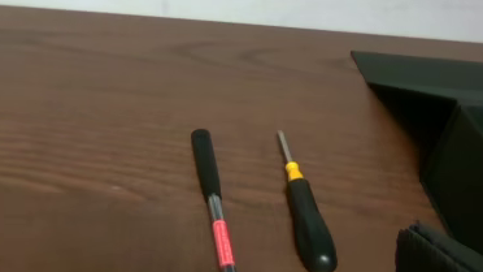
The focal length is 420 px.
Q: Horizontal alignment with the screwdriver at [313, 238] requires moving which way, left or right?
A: right
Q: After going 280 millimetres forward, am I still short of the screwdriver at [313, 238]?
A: no
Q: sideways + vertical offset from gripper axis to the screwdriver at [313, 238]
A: right 80 millimetres, down 137 millimetres
